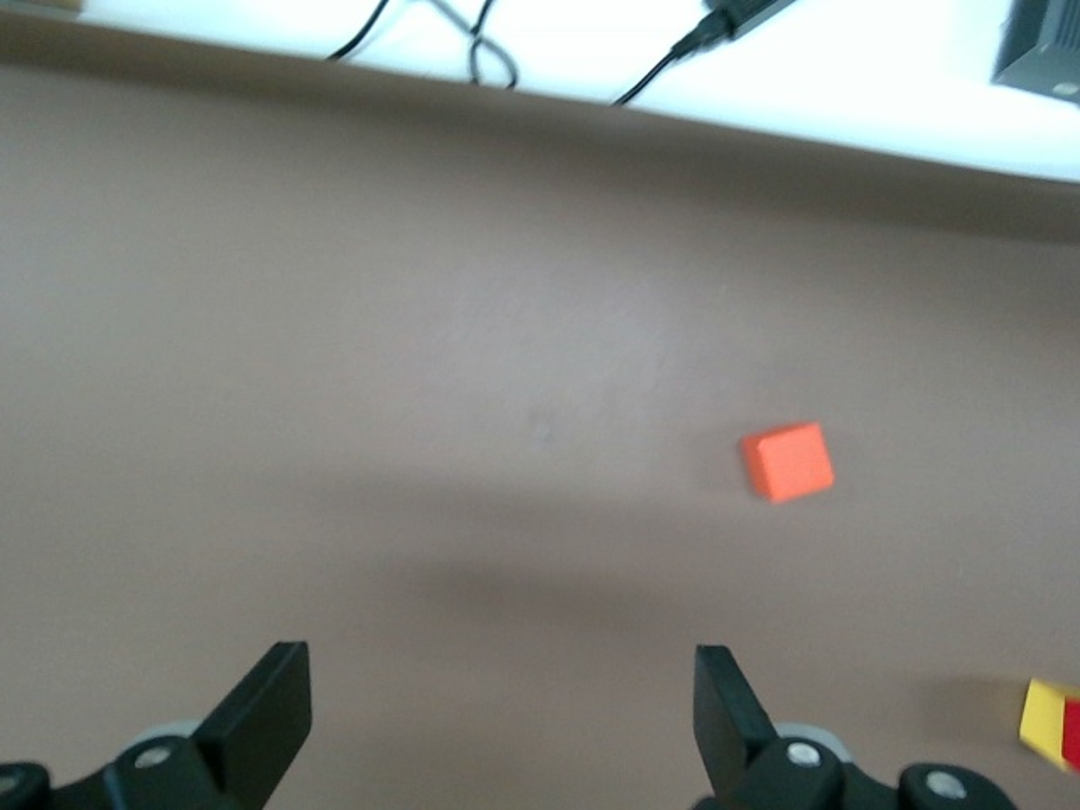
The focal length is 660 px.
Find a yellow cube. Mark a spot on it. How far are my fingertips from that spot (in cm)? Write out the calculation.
Where the fingertips would meet: at (504, 659), depth: about 16.4 cm
Yellow cube: at (1042, 714), depth: about 54.1 cm
Forward = object depth - fingertip depth = 54.1 - 16.4 = 37.7 cm
Right of the fingertips: about 42.4 cm
Down from the fingertips: about 18.9 cm
Straight-line distance = sqrt(forward^2 + right^2 + down^2) = sqrt(37.7^2 + 42.4^2 + 18.9^2) = 59.8 cm
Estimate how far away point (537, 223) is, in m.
0.554
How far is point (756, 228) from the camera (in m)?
0.551
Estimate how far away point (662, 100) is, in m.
0.563
